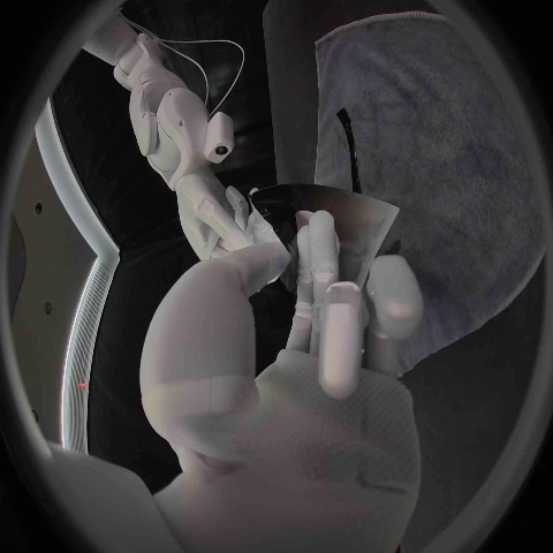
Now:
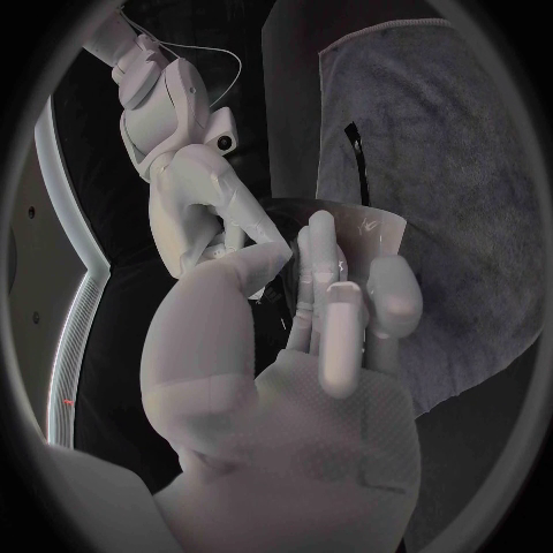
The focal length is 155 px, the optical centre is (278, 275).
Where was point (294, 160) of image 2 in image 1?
[296, 140]
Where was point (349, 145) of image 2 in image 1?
[341, 128]
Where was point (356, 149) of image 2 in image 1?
[347, 131]
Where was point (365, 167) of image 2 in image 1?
[355, 147]
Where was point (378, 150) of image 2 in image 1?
[364, 132]
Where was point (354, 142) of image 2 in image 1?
[345, 125]
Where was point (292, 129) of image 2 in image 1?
[293, 111]
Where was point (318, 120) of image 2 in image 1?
[316, 104]
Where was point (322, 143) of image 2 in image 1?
[319, 125]
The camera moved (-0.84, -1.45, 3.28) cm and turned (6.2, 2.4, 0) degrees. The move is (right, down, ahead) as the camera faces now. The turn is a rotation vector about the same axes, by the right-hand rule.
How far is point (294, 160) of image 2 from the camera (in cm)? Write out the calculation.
Same point in image 1: (296, 140)
Lens distortion: too large to triangulate
Estimated depth ≈ 34.6 cm
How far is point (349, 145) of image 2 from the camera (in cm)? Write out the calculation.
Same point in image 1: (341, 128)
Lens distortion: too large to triangulate
Estimated depth ≈ 15.9 cm
